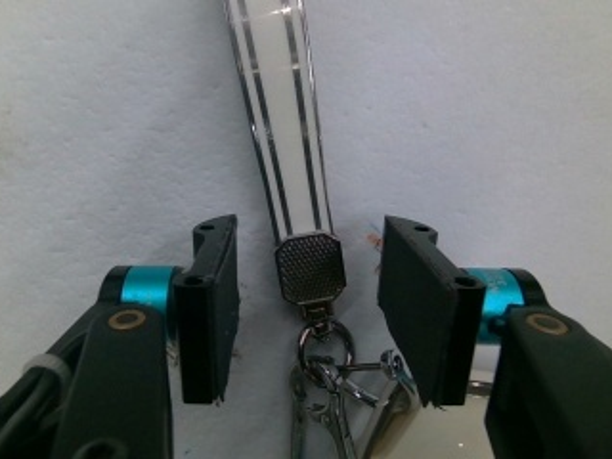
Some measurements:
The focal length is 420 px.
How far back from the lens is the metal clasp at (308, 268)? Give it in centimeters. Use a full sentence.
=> The range from the camera to the metal clasp at (308, 268) is 10.3 cm.
